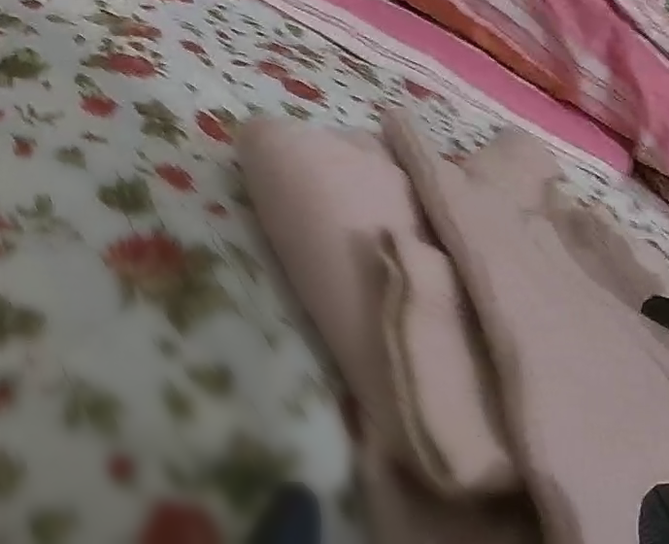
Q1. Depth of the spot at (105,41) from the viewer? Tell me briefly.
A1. 0.228m, roughly.

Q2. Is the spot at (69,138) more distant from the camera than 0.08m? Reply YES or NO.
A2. YES

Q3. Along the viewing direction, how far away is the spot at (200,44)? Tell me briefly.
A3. Looks like 0.273m.

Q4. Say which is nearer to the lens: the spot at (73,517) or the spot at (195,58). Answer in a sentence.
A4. The spot at (73,517) is the nearer one.

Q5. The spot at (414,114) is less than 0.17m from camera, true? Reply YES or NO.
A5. NO

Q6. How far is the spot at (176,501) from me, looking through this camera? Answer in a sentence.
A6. I'd say 0.115m.

